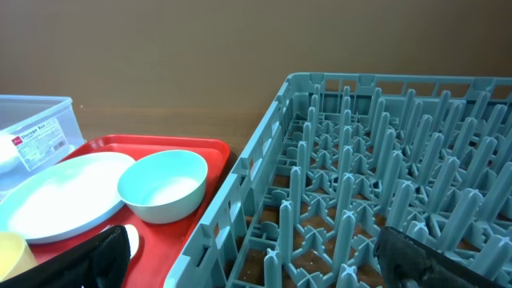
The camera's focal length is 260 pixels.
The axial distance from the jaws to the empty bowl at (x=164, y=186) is 26 cm.
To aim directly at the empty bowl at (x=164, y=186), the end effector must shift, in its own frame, down.
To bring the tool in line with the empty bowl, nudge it left.
